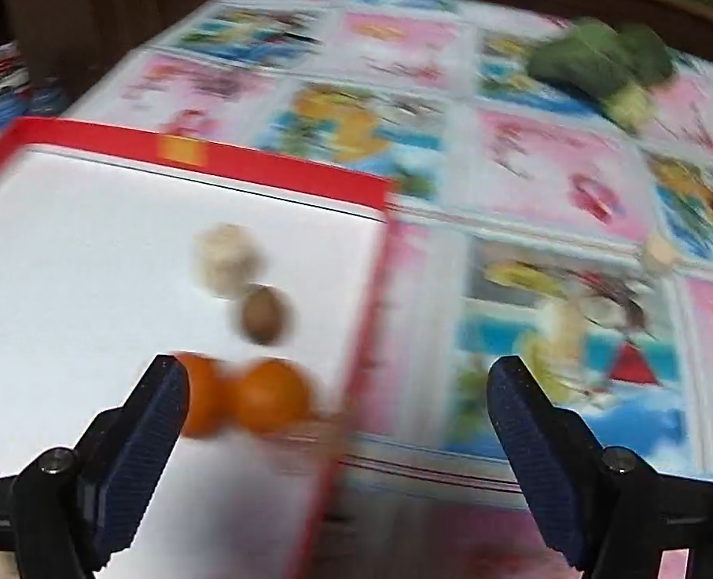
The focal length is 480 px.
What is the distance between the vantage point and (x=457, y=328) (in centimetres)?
22.5

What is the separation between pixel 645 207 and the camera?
0.29 meters

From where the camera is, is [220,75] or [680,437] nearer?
[680,437]

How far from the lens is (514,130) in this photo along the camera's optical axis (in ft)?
1.11

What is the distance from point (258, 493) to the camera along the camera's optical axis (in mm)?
166

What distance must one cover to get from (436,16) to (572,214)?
0.29 metres

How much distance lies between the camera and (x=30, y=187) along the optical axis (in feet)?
0.83

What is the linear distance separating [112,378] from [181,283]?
5.8cm

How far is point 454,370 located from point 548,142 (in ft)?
0.69

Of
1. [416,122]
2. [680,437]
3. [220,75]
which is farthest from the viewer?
[220,75]

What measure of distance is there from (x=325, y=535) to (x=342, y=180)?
0.17 meters

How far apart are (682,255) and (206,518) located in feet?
0.98

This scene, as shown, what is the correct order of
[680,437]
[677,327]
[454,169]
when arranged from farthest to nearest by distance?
[454,169] → [677,327] → [680,437]

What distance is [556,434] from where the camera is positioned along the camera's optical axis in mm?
84

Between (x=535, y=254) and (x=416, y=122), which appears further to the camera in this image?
(x=416, y=122)

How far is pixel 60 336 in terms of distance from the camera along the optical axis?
0.19m

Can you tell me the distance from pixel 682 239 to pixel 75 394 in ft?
1.17

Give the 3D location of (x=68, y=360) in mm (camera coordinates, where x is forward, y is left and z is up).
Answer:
(187, 126, -35)

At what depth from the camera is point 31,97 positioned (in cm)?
119.0

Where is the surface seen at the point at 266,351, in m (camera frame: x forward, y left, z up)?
(0.205, 0.038, -0.027)

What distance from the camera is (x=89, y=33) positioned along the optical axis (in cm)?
111.7

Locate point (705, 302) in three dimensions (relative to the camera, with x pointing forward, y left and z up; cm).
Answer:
(23.8, -21.0, -1.5)

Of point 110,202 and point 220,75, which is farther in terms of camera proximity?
point 220,75
